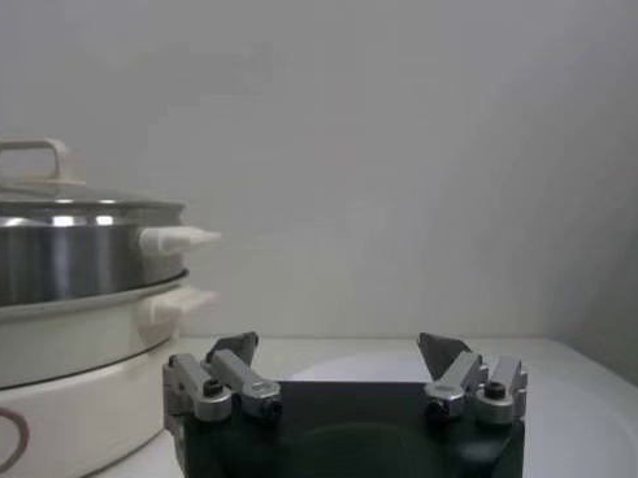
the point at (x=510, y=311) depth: 705 mm
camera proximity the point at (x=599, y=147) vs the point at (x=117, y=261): the point at (x=117, y=261)
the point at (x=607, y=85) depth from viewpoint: 663 mm
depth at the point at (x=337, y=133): 694 mm
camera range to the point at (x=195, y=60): 699 mm
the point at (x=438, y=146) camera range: 686 mm
